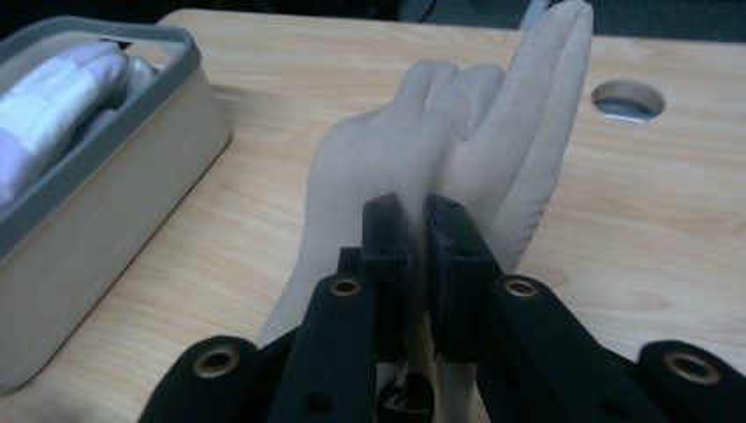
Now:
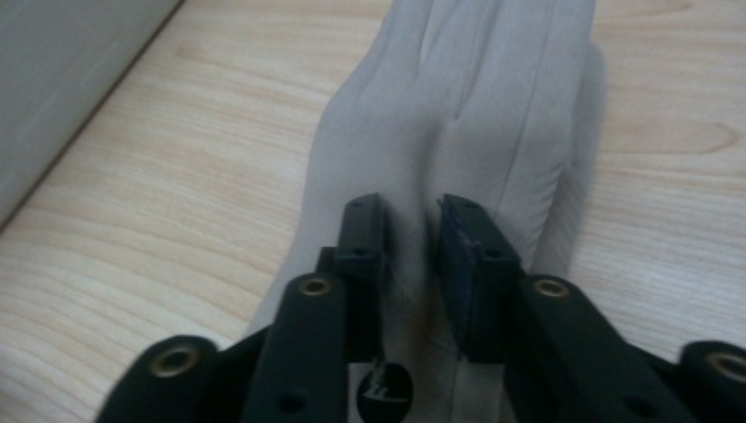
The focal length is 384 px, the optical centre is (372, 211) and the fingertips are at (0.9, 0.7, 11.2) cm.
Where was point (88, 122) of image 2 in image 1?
[156, 233]
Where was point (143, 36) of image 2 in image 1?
[198, 172]
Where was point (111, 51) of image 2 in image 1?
[178, 185]
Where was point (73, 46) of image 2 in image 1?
[157, 186]
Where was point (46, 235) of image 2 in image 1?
[124, 316]
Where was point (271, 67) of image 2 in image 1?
[289, 204]
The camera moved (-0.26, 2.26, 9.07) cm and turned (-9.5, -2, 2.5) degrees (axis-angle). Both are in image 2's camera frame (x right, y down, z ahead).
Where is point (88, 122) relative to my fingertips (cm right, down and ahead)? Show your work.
In image 1: (156, 233)
Lens distortion: small
With the camera's turn undone = (156, 233) rotated by (9.5, 2, -2.5) degrees = (173, 178)
Disparity in x = 173 - 88 = 85 px
Pixels from centre = 173 - 372 = -199 px
Depth = (focal length * move right - pixels from centre * move ahead) / disparity = (384 * (-0.26) - (-199) * 9.07) / 85 = (-99.84 - (-1804.93)) / 85 = 1705.09 / 85 = 20.1 cm
Right of the camera = (x - centre x) * depth / focal length = (88 - 372) * 20.1 / 384 = -14.9 cm
Down from the camera = (y - centre y) * depth / focal length = (122 - 211) * 20.1 / 384 = -4.7 cm
Offset = (right, down, depth) - fingertips = (-14.9, -4.7, 20.1) - (0.9, 0.7, 11.2) = (-15.8, -5.4, 8.9) cm
Would the fingertips close on that exact spot? no
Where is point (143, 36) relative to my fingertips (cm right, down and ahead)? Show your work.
In image 1: (198, 172)
Lens distortion: small
With the camera's turn undone = (198, 172) rotated by (9.5, 2, -2.5) degrees = (206, 115)
Disparity in y = 115 - 36 = 79 px
Pixels from centre = 115 - 211 = -96 px
Depth = (focal length * move down - pixels from centre * move ahead) / disparity = (384 * 2.26 - (-96) * 9.07) / 79 = (867.84 - (-870.72)) / 79 = 1738.56 / 79 = 22.0 cm
Right of the camera ≈ -13.3 cm
Down from the camera ≈ -10.1 cm
Offset = (right, down, depth) - fingertips = (-13.3, -10.1, 22.0) - (0.9, 0.7, 11.2) = (-14.2, -10.8, 10.8) cm
Would the fingertips close on that exact spot? no
